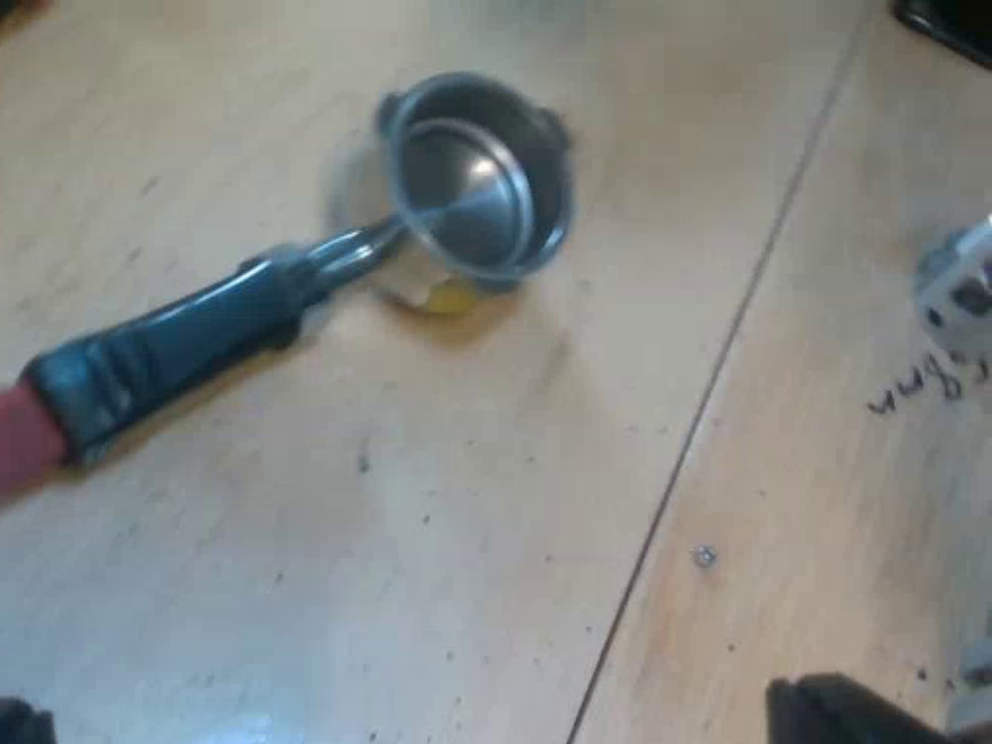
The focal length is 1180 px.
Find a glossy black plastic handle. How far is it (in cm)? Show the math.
Pixel: (108, 379)
Opposite edges: (53, 414), (306, 278)
Size in the image = sqrt((306 - 53)^2 + (414 - 278)^2) = 287 px
Real size ≈ 7.6 cm
Distance = focal length * real size / size in the image = 1180 * 7.6 / 287 = 31.2 cm
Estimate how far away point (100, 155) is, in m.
0.35
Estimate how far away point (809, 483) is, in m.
0.35
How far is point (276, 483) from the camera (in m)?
0.32
